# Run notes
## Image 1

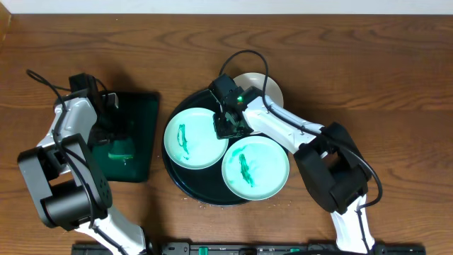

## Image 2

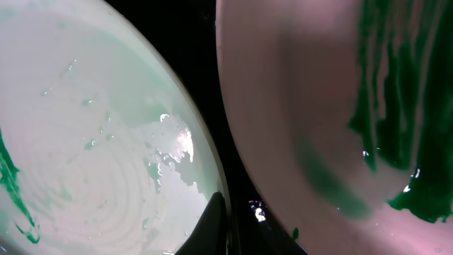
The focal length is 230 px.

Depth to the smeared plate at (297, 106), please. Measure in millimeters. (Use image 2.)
About 79 mm
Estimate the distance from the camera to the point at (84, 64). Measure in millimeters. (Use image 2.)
About 102 mm
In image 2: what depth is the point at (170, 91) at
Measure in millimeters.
About 94 mm
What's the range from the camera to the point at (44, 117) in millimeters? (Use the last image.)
About 120 mm
